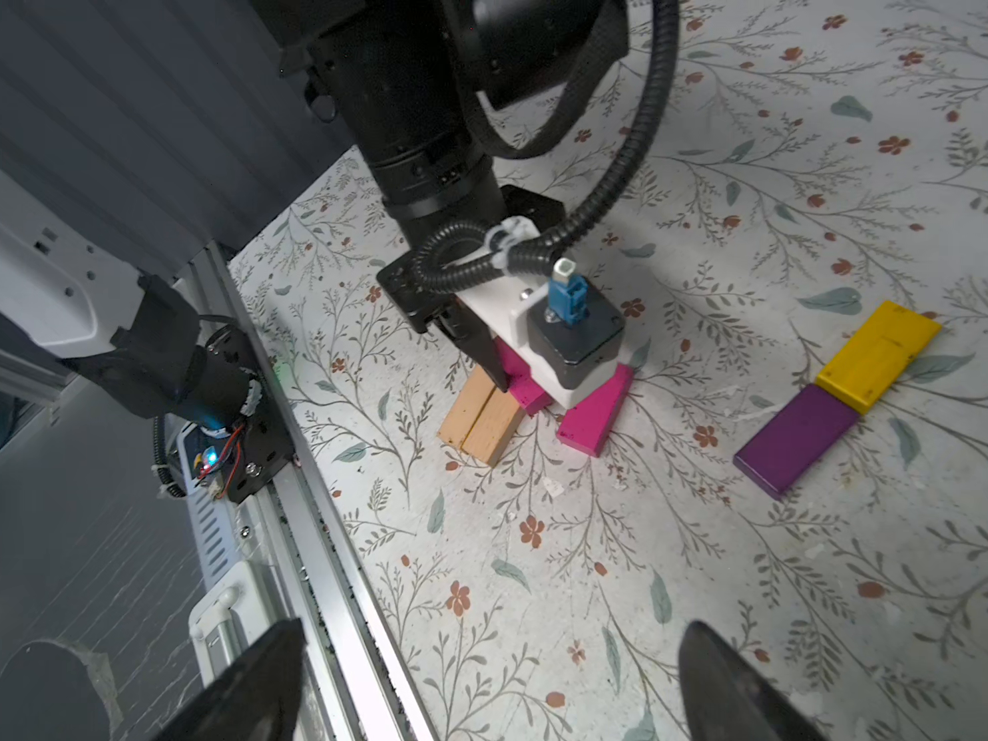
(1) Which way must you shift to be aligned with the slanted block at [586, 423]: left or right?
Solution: Right.
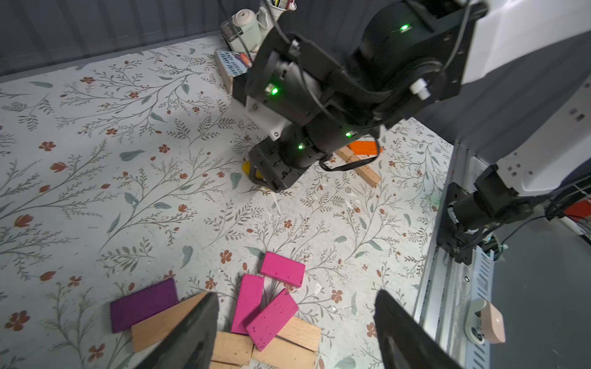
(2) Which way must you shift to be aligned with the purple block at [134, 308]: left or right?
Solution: Left.
